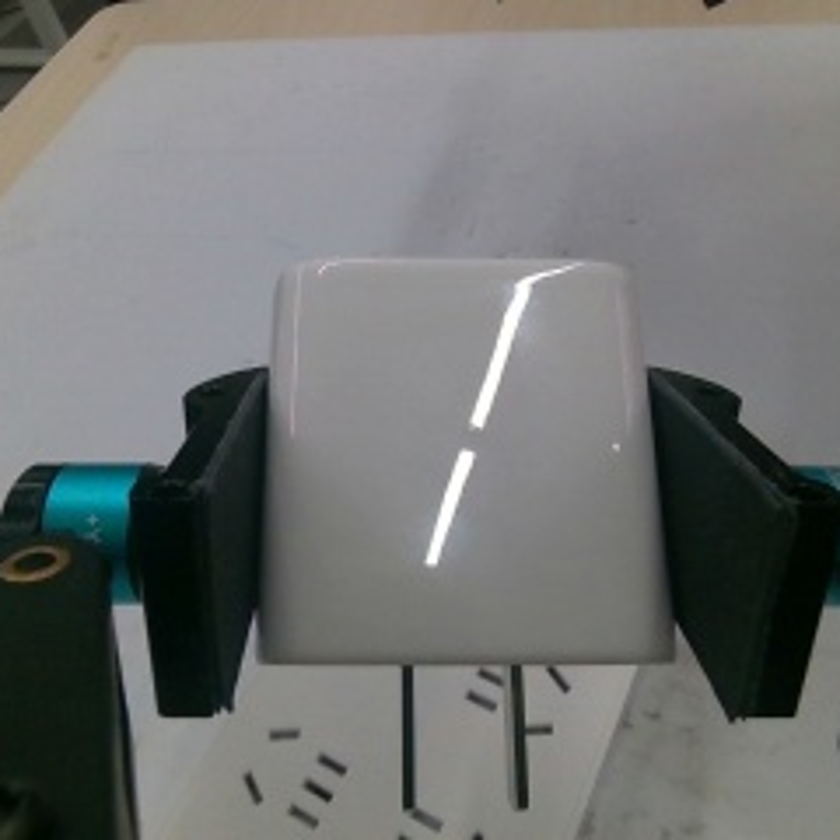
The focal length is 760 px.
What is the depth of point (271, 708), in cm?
19.0
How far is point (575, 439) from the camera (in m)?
0.086
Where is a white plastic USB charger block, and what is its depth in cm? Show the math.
Location: (463, 540)
Edges: (271, 462), (652, 462)
Size in pixels = 652 - 271 = 381 px
Physical size ≈ 4.4 cm
Depth = focal length · physical size / size in pixels = 760 · 4.4 / 381 = 8.8 cm
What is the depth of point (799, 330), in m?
0.274
